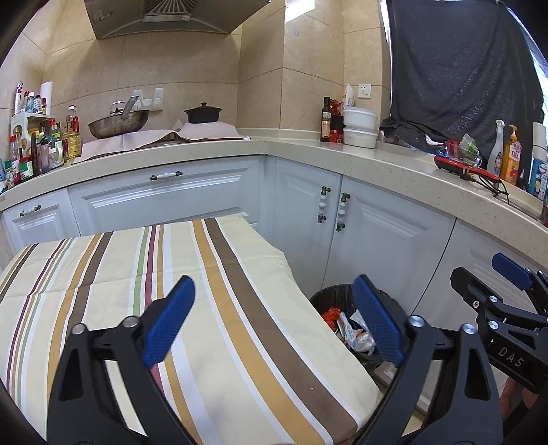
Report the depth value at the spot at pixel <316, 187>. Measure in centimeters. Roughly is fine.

67 cm.

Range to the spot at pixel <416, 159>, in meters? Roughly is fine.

0.77 m.

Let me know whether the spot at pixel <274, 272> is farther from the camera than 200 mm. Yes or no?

Yes.

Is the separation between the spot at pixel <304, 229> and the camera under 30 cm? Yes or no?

No.

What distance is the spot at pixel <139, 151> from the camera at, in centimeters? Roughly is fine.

56 cm.

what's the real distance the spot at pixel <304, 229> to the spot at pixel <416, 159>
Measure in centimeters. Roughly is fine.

61 cm.

